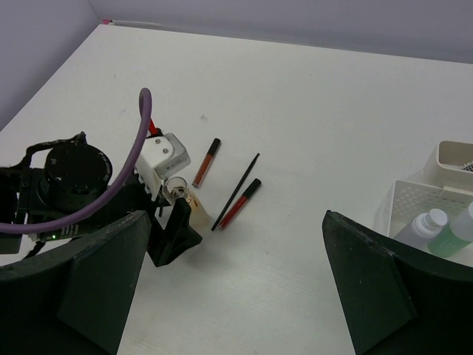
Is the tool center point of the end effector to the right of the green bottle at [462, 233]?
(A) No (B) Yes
(A)

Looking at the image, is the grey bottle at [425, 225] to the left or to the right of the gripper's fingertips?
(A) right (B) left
(A)

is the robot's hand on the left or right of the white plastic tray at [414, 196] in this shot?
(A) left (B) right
(A)

